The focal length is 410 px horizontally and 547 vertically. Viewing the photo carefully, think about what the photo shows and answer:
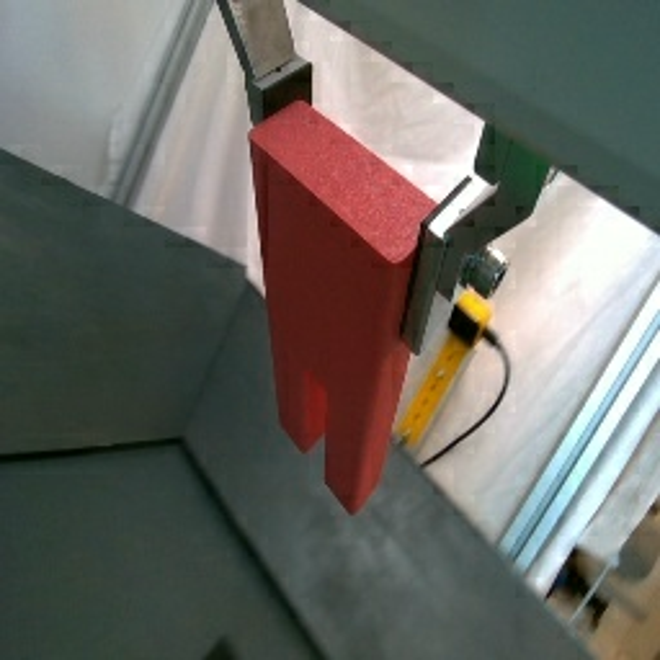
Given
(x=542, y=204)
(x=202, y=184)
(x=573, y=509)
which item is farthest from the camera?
(x=202, y=184)

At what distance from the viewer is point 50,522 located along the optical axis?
13.18 inches

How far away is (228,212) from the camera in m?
0.861

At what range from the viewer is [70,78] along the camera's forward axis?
0.815 meters

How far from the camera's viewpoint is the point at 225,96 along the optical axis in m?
0.866

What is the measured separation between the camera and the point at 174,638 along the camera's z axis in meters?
0.330

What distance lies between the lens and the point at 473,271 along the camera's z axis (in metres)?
0.105

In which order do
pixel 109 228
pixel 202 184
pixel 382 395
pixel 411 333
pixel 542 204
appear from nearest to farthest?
pixel 411 333 → pixel 382 395 → pixel 109 228 → pixel 542 204 → pixel 202 184

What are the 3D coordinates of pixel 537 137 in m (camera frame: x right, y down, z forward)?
(0.036, -0.024, 0.066)

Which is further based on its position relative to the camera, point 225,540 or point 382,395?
point 225,540

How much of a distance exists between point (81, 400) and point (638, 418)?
0.617 m

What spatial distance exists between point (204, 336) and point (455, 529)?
1.229 feet

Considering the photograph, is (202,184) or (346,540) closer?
(346,540)

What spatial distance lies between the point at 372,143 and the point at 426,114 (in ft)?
0.330

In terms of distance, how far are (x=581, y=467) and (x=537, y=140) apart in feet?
1.707

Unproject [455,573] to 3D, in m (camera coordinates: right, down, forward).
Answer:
(0.150, 0.204, 0.452)

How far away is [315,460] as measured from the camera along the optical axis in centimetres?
50.9

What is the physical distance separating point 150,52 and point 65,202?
2.065ft

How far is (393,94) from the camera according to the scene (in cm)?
72.7

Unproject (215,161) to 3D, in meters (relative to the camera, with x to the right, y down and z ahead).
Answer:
(-0.233, -0.280, 0.877)

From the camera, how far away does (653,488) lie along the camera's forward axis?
434 millimetres

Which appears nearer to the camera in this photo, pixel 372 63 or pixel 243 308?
pixel 243 308

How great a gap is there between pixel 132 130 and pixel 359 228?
97.2cm
